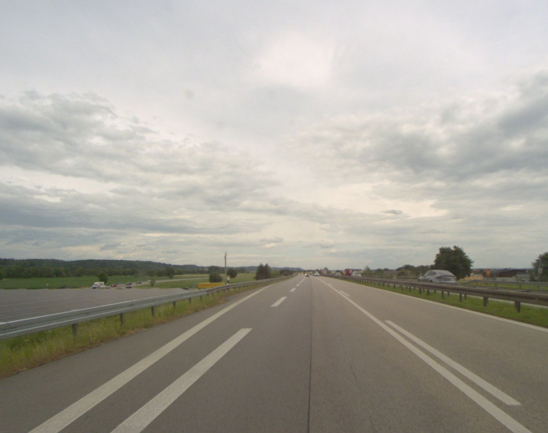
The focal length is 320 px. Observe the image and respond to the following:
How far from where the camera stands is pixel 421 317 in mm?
9691

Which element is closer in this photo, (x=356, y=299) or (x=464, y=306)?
(x=464, y=306)

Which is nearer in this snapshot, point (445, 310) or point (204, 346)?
point (204, 346)

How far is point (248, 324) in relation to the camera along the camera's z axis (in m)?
10.1

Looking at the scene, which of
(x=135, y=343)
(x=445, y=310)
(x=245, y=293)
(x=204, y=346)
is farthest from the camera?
(x=245, y=293)

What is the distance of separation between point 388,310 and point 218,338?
23.1 feet

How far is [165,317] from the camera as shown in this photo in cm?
1160

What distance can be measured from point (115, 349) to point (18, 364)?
1762mm

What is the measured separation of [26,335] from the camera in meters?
6.45

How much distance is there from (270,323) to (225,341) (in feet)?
8.64

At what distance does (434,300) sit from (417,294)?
182 inches

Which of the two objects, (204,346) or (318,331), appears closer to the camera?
(204,346)

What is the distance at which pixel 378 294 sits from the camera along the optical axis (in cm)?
1975

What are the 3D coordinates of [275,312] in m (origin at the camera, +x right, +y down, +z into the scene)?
(0.11, 3.97, 12.91)

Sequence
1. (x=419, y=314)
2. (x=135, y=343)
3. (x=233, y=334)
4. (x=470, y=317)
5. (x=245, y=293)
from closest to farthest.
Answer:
(x=135, y=343), (x=233, y=334), (x=470, y=317), (x=419, y=314), (x=245, y=293)

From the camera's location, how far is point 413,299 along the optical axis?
15.4 m

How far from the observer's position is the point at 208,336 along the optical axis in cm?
829

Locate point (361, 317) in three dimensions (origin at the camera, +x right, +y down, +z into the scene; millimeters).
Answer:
(3016, 3423, 10298)

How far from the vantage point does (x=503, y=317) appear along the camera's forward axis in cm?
877

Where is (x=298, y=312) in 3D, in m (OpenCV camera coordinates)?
(1.00, 3.88, 12.54)

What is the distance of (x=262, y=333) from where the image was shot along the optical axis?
855 centimetres

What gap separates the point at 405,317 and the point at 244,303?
31.2 feet

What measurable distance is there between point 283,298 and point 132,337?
1235 cm
